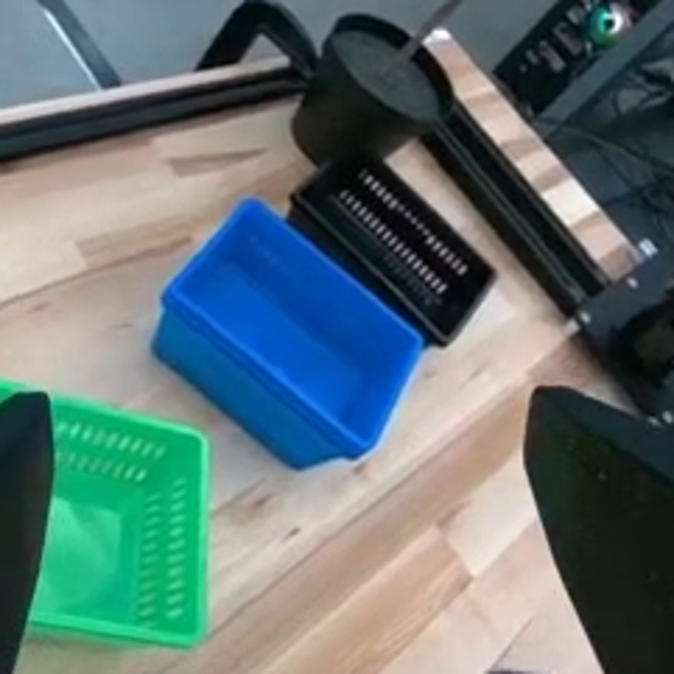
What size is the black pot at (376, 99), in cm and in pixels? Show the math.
True size ≈ 10.3 cm
Edges: (313, 77), (432, 126)
Apparent size = √((432 − 313)² + (126 − 77)²) = 129 px
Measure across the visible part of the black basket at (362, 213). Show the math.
True size ≈ 16.0 cm
Edges: (314, 175), (475, 309)
Apparent size = √((475 − 314)² + (309 − 175)²) = 209 px
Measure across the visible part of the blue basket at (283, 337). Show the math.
True size ≈ 12.5 cm
Edges: (230, 413), (347, 274)
Apparent size = √((347 − 230)² + (413 − 274)²) = 182 px
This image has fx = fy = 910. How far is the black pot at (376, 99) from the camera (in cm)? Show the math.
Distance = focal length × true size / apparent size = 910 × 10.3 / 129 = 72.7 cm
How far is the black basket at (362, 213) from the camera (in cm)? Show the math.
Distance = focal length × true size / apparent size = 910 × 16.0 / 209 = 69.7 cm
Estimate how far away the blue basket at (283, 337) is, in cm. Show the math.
Distance = focal length × true size / apparent size = 910 × 12.5 / 182 = 62.5 cm
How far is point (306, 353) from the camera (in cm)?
62.9
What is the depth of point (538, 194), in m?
0.89
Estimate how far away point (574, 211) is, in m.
0.94
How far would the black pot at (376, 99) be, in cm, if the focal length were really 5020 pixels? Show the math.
Distance = focal length × true size / apparent size = 5020 × 10.3 / 129 = 400.8 cm
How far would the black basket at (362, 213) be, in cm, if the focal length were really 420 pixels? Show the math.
Distance = focal length × true size / apparent size = 420 × 16.0 / 209 = 32.2 cm
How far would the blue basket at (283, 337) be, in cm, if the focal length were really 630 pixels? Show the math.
Distance = focal length × true size / apparent size = 630 × 12.5 / 182 = 43.3 cm
